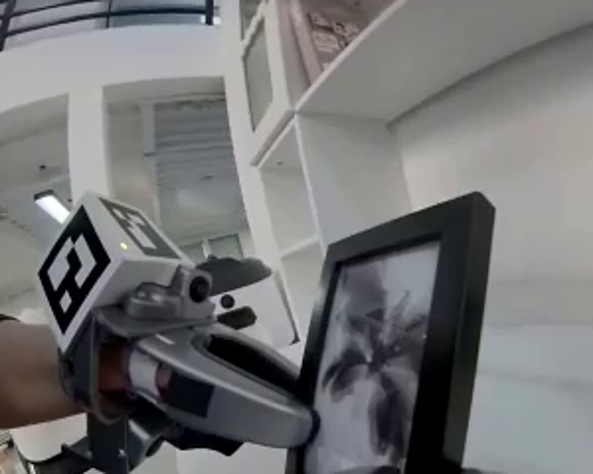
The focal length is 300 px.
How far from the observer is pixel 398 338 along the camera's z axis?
0.11 m

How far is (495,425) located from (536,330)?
26.0cm

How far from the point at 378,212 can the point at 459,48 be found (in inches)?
14.71

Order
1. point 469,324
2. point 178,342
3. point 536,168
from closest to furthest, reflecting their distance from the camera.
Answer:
point 469,324 < point 178,342 < point 536,168

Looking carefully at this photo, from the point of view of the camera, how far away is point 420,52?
467mm

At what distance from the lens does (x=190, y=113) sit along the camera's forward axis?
2.85 m

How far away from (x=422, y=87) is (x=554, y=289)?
19.26 inches

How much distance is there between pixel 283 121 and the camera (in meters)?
0.69

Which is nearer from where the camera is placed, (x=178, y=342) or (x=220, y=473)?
(x=178, y=342)

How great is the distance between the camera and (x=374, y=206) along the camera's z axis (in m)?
0.69

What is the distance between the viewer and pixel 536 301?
0.41 metres

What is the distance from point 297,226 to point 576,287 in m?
0.72

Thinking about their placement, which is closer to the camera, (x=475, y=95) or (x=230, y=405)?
(x=230, y=405)

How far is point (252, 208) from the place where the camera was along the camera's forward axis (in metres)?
1.93

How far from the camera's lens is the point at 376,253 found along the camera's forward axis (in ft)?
0.48

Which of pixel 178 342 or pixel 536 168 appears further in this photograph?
pixel 536 168

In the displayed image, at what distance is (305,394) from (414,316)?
3.39 inches

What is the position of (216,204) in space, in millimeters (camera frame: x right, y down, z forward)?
(-1253, -520, 5137)

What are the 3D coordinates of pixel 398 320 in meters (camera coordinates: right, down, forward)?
(0.041, 0.035, 0.118)

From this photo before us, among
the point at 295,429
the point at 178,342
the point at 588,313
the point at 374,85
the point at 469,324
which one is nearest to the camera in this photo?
the point at 469,324

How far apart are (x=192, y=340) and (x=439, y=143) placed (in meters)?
0.64

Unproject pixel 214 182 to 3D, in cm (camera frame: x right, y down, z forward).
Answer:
(-114.6, -76.0, 456.8)

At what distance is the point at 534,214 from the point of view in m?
0.43
